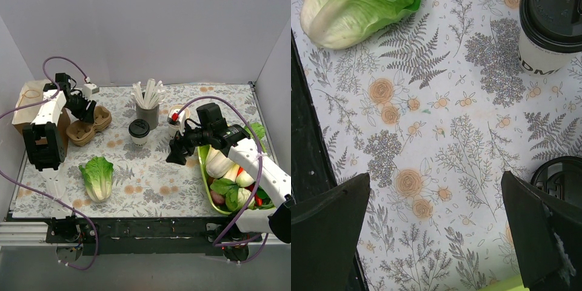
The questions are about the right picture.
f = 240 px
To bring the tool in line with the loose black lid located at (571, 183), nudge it right.
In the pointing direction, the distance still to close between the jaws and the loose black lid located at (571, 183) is 0.076 meters.
